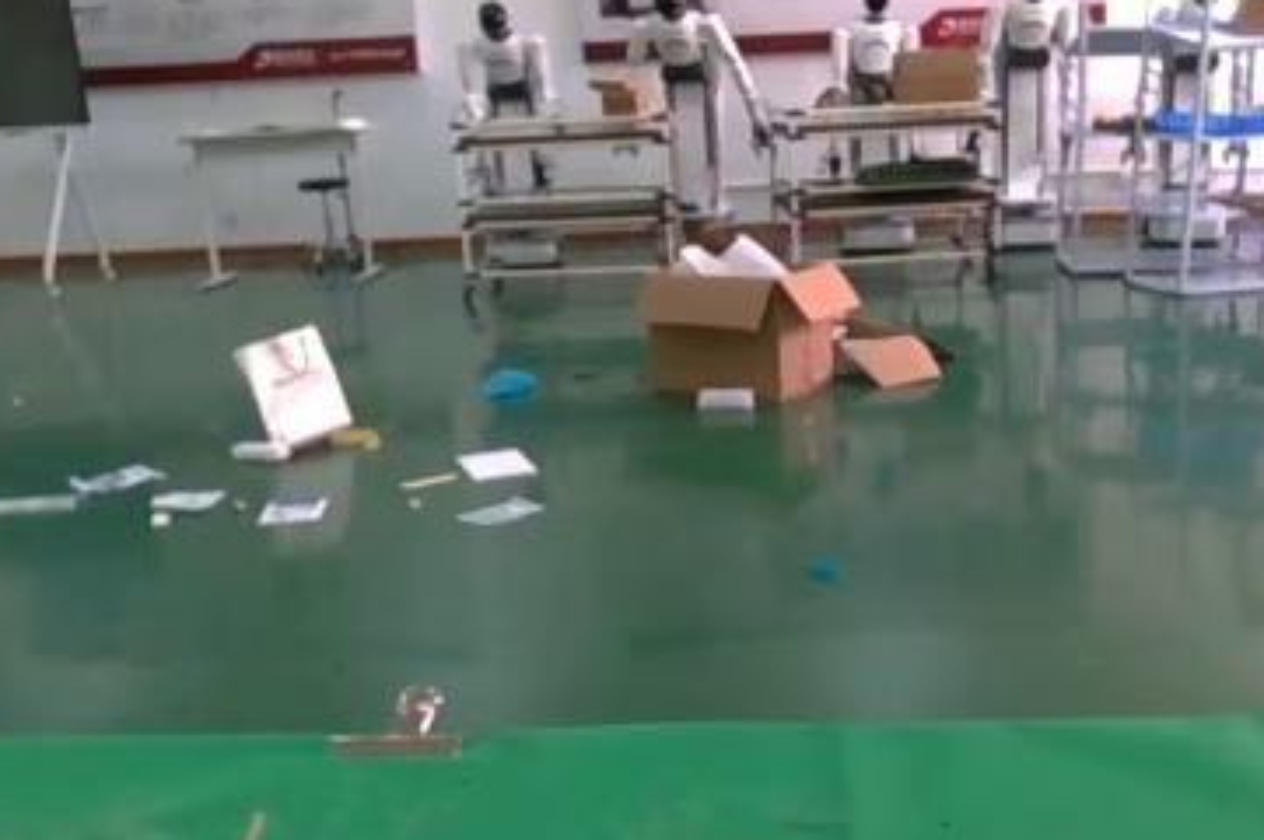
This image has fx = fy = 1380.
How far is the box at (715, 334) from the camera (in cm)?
445.1
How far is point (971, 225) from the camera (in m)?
6.96
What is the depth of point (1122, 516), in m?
3.61
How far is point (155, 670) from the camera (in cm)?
283.4
